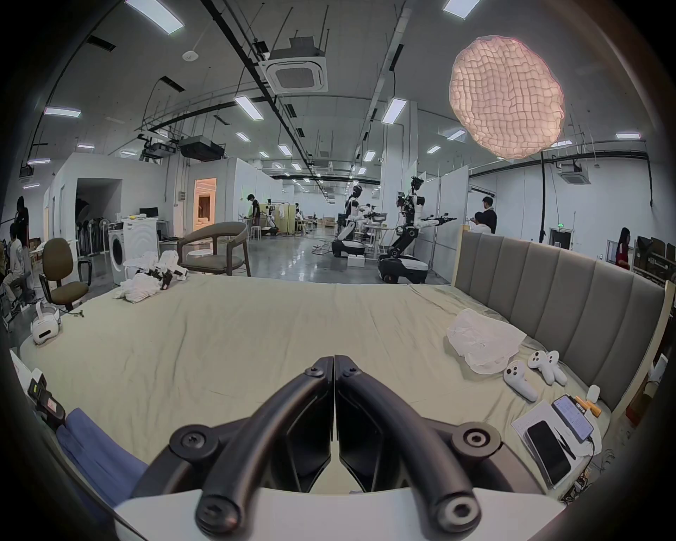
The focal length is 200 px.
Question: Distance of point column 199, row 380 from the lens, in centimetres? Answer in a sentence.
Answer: Looking through the camera, point column 199, row 380 is about 32.6 cm away.

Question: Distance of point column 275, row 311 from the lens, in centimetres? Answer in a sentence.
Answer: Looking through the camera, point column 275, row 311 is about 69.9 cm away.

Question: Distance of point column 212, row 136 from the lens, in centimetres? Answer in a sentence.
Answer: Looking through the camera, point column 212, row 136 is about 510.9 cm away.

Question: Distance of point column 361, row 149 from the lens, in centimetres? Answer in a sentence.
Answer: Looking through the camera, point column 361, row 149 is about 644.7 cm away.

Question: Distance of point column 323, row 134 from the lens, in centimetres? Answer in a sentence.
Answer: Looking through the camera, point column 323, row 134 is about 663.2 cm away.

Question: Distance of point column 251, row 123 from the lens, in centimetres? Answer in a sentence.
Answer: Looking through the camera, point column 251, row 123 is about 542.3 cm away.

